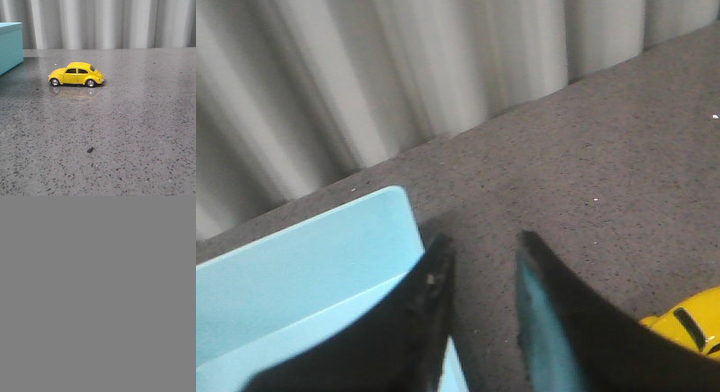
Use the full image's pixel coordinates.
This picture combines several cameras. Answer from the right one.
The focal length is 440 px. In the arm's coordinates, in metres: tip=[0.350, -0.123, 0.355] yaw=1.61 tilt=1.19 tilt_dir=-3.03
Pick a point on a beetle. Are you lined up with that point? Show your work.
Beetle: at (717, 321)
Going straight down, the gripper lands at: (479, 285)
Offset right in the image: about 0.131 m
Offset up in the image: about 0.082 m, after correcting for the viewing angle (in raw pixels, the point is below the landing spot)
Image right, in the arm's axes = (cos(yaw), sin(yaw)) = (cos(1.61), sin(1.61)) = (-0.039, 0.999)
Image up, in the arm's axes = (-sin(yaw), cos(yaw)) = (-0.999, -0.039)
Move = offset right * image right + offset up * image up = 0.131 * (-0.039, 0.999) + 0.082 * (-0.999, -0.039) = (-0.087, 0.128) m
Target = tip + move = (0.350, -0.123) + (-0.087, 0.128) = (0.263, 0.005) m
Length of the move = sqrt((-0.087)^2 + 0.128^2) = 0.155 m
Lined up (within 0.02 m)? 0.155 >= 0.02, so no
